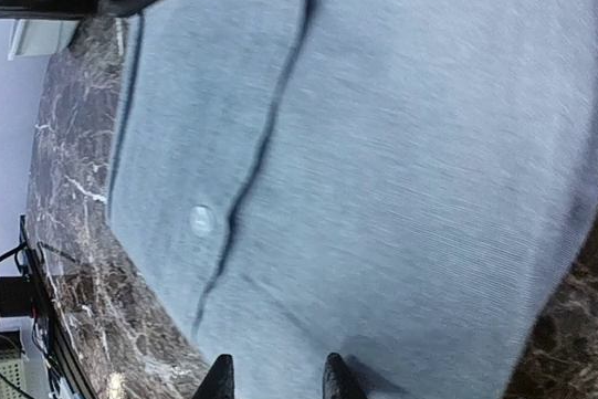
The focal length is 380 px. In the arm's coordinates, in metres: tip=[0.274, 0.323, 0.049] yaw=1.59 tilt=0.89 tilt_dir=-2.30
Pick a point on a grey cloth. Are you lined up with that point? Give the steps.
Grey cloth: at (394, 226)
Going straight down, the gripper lands at: (333, 345)
Error right in the picture ≈ 0.021 m
Error up in the picture ≈ 0.040 m
Picture right, in the arm's axes = (cos(yaw), sin(yaw)) = (cos(1.59), sin(1.59)) = (-0.019, 1.000)
Picture up, in the arm's axes = (-sin(yaw), cos(yaw)) = (-1.000, -0.019)
Move = error right · picture right + error up · picture up = 0.021 · (-0.019, 1.000) + 0.040 · (-1.000, -0.019) = (-0.040, 0.020) m
Goal = tip + move = (0.274, 0.323) + (-0.040, 0.020) = (0.234, 0.343) m
Length of the move = √((-0.040)² + 0.020²) = 0.045 m
Lined up (within 0.02 m)? 0.045 ≥ 0.02, so no
